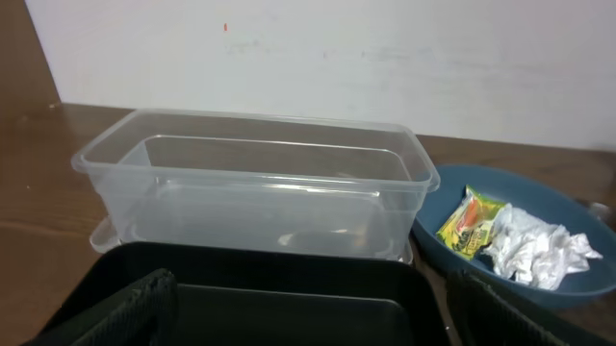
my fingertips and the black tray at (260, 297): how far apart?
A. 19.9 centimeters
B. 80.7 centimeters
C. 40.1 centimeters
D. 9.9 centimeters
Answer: A
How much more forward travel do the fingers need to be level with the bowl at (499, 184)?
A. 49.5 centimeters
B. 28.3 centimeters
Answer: B
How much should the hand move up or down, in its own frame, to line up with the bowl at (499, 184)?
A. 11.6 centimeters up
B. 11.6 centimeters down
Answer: B
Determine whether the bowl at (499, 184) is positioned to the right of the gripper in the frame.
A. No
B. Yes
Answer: B
